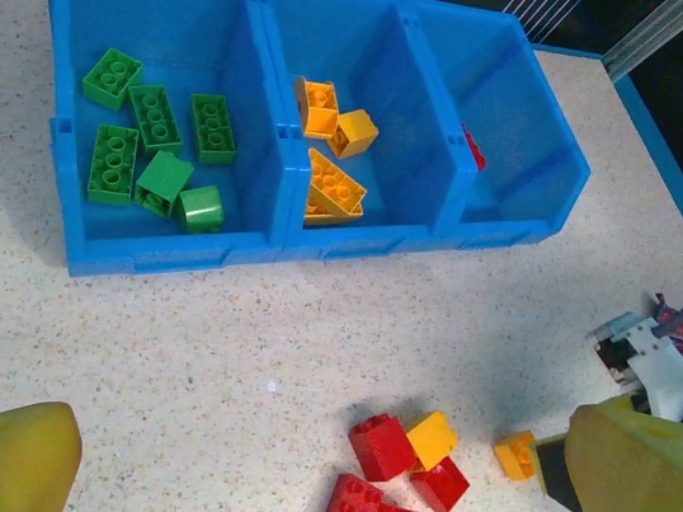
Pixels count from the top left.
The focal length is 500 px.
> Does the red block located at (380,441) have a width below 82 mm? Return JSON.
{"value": true}
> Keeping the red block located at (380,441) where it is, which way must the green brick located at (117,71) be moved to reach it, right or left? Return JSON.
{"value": "right"}
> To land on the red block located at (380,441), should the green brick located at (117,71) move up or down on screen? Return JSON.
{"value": "down"}
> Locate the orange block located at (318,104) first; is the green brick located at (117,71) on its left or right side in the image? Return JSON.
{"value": "left"}
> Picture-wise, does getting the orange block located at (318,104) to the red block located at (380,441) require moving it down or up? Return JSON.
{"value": "down"}
